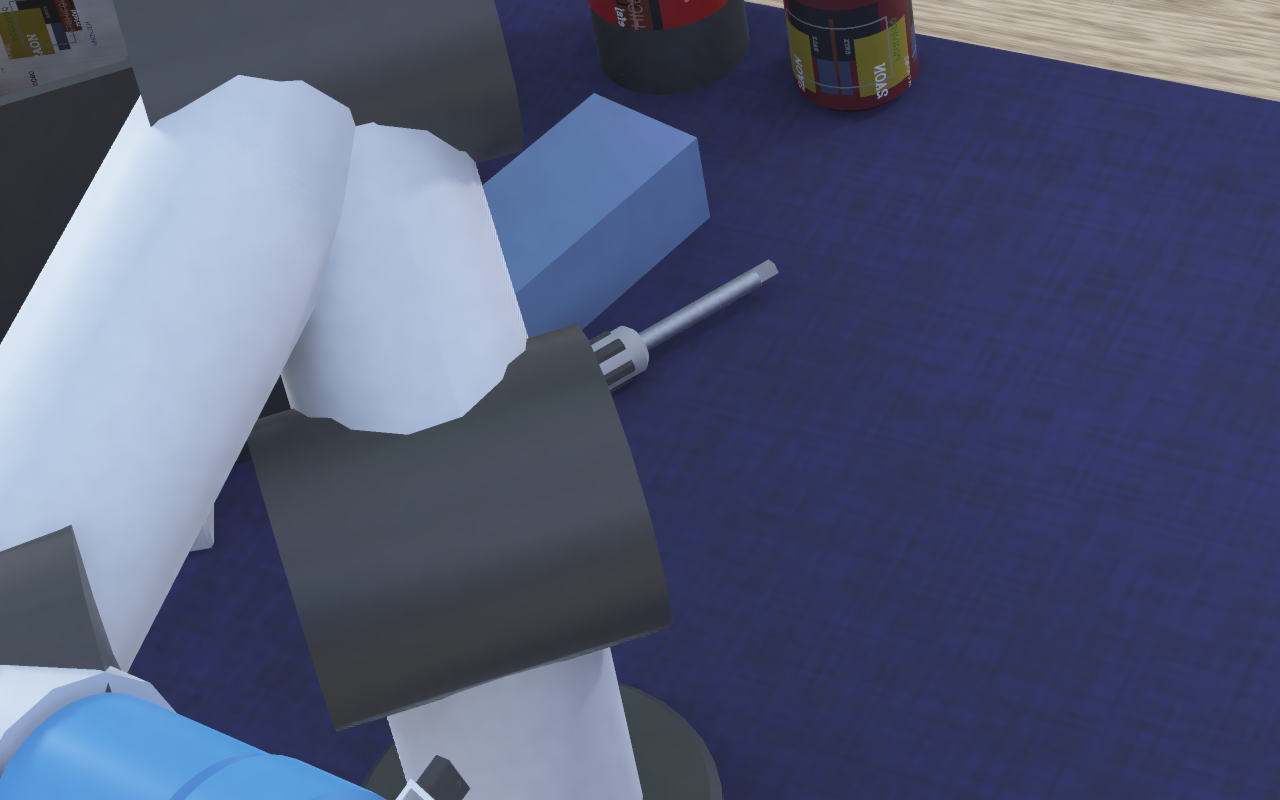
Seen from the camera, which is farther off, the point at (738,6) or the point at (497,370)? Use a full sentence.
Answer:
Between the point at (738,6) and the point at (497,370), the object deeper in the scene is the point at (738,6).
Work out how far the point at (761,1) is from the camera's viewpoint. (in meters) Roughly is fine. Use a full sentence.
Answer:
The depth of the point at (761,1) is 2.6 meters.
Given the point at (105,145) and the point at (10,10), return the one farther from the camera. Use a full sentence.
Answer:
Comparing the point at (105,145) with the point at (10,10), the object at greater depth is the point at (10,10).
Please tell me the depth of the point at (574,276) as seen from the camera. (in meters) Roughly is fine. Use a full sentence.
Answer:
As far as I can tell, the point at (574,276) is 1.4 meters from the camera.
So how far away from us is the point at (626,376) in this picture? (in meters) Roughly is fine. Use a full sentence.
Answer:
The depth of the point at (626,376) is 1.4 meters.
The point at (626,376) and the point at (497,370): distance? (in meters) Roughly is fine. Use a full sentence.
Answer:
The 3D distance between the point at (626,376) and the point at (497,370) comes to 0.3 meters.
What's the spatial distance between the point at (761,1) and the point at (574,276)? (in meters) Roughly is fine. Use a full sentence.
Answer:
The point at (761,1) and the point at (574,276) sit about 1.2 meters from each other.
